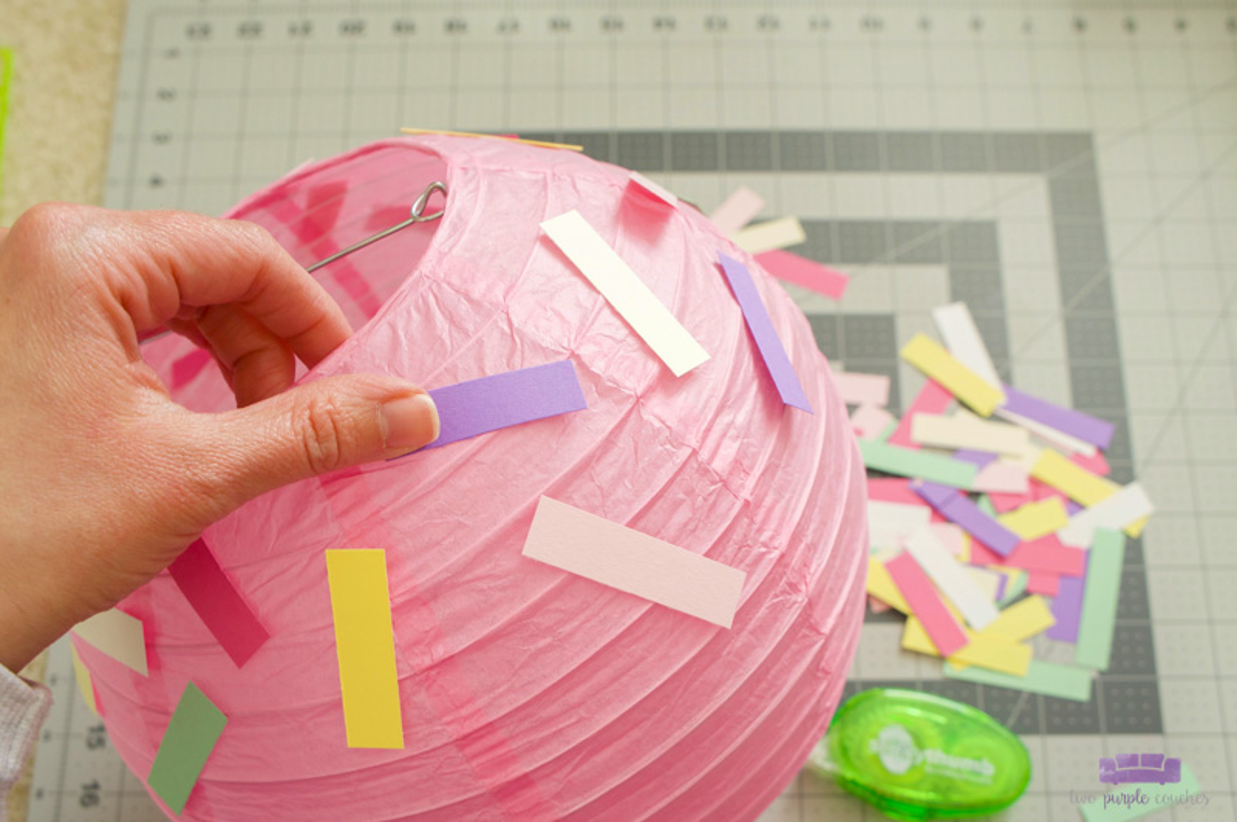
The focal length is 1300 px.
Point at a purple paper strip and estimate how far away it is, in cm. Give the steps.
Location: (506, 400)
Endpoints: (438, 417), (579, 382)
Size in the image = √((579 - 438)² + (417 - 382)²) = 145 px
True size ≈ 3.6 cm
Distance = focal length × true size / size in the image = 1300 × 3.6 / 145 = 32.3 cm
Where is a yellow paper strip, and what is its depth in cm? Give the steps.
Location: (365, 648)
Endpoints: (354, 550), (376, 747)
Size in the image = √((376 - 354)² + (747 - 550)²) = 198 px
True size ≈ 4.9 cm
Distance = focal length × true size / size in the image = 1300 × 4.9 / 198 = 32.2 cm
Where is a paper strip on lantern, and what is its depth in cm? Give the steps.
Location: (633, 563)
Endpoints: (532, 524), (738, 601)
Size in the image = √((738 - 532)² + (601 - 524)²) = 220 px
True size ≈ 5.5 cm
Distance = focal length × true size / size in the image = 1300 × 5.5 / 220 = 32.5 cm
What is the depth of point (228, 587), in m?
0.33
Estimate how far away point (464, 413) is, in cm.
32.4
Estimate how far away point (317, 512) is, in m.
0.33
